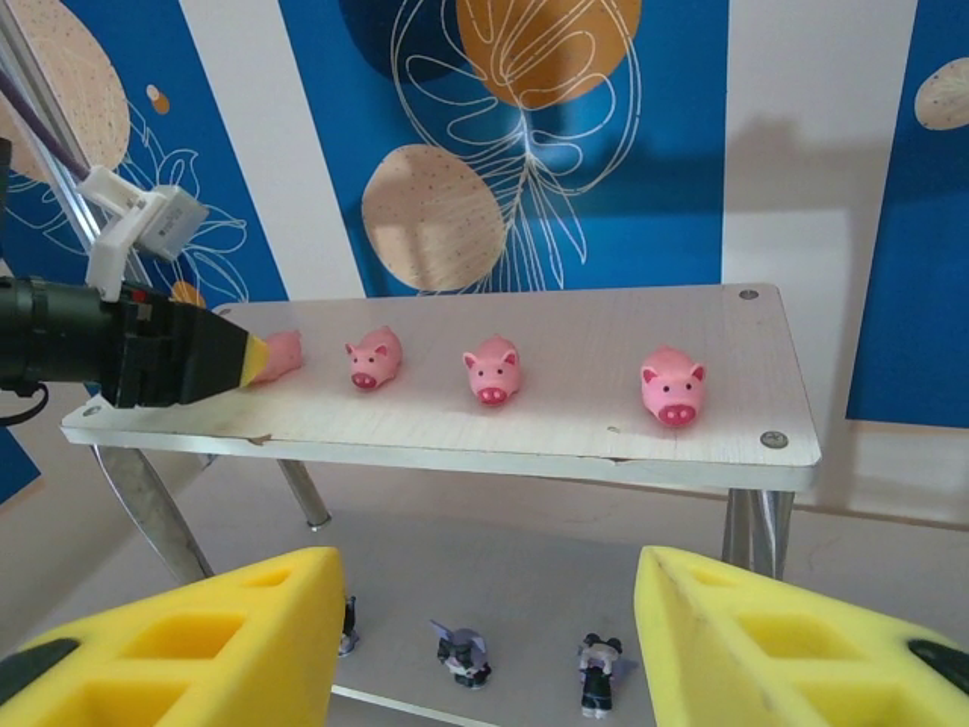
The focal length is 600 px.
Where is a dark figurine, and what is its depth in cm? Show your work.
Location: (462, 652)
Opposite edges: (440, 658), (485, 647)
Size in pixels = √((485 − 440)² + (658 − 647)²) = 46 px
Real size ≈ 3.9 cm
Depth = focal length × real size ÷ size in pixels = 600 × 3.9 ÷ 46 = 50.9 cm
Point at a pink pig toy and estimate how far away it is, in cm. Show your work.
Location: (379, 355)
Opposite edges: (352, 371), (400, 346)
Size in pixels = √((400 − 352)² + (371 − 346)²) = 54 px
Real size ≈ 3.7 cm
Depth = focal length × real size ÷ size in pixels = 600 × 3.7 ÷ 54 = 41.1 cm
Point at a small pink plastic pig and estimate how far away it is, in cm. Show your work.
Location: (674, 386)
Opposite edges: (673, 349), (673, 426)
Size in pixels = 426 − 349 = 77 px
Real size ≈ 4.2 cm
Depth = focal length × real size ÷ size in pixels = 600 × 4.2 ÷ 77 = 32.7 cm
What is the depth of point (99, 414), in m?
0.435
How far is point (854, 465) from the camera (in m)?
0.640
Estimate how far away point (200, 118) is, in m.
0.687
